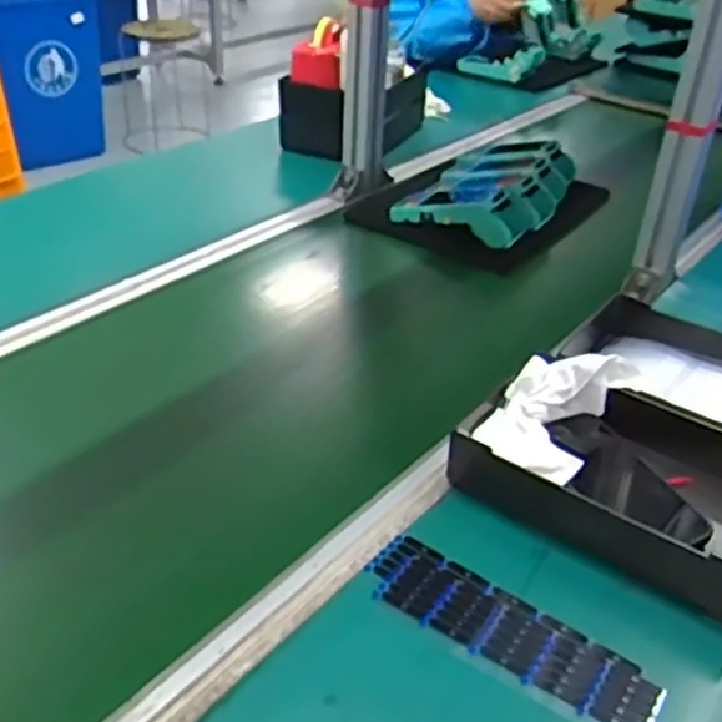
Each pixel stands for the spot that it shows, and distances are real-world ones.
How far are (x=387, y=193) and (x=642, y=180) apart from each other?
43.2 cm

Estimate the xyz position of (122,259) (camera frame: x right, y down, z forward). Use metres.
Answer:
(-0.401, -0.170, 1.453)

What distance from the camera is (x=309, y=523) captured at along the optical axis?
2.867ft

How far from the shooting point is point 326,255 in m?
1.098

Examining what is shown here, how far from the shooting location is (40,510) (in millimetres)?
819

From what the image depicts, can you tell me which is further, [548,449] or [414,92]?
[414,92]

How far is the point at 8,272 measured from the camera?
4.541ft

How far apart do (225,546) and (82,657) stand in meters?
0.166

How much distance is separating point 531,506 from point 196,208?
98.4cm

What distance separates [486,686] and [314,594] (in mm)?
136

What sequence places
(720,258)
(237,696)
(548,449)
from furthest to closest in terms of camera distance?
(720,258) → (548,449) → (237,696)

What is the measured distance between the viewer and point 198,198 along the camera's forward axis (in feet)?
4.815

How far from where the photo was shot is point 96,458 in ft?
2.746

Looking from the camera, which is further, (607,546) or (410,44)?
(410,44)

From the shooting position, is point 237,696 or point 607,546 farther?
point 607,546

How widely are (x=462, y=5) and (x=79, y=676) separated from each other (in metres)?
1.529

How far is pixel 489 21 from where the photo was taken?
5.973 ft

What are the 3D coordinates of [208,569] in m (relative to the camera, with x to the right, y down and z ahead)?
(-0.154, 0.212, 0.861)

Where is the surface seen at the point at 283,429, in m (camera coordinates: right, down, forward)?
(-0.079, 0.070, 0.865)

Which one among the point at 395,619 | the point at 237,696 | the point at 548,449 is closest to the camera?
the point at 237,696

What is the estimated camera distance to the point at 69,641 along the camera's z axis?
80.7cm

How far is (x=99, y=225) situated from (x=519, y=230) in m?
0.733

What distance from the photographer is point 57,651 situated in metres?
0.798
